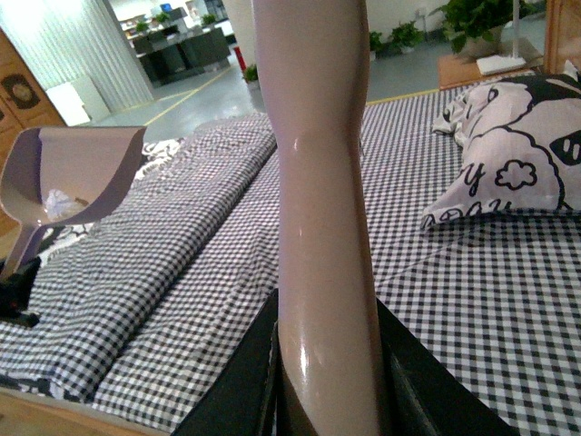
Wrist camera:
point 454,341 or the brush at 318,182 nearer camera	the brush at 318,182
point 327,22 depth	0.107 metres
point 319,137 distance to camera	0.099 metres
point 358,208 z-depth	0.093 metres
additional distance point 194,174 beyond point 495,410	0.855 metres
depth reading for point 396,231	0.851 metres
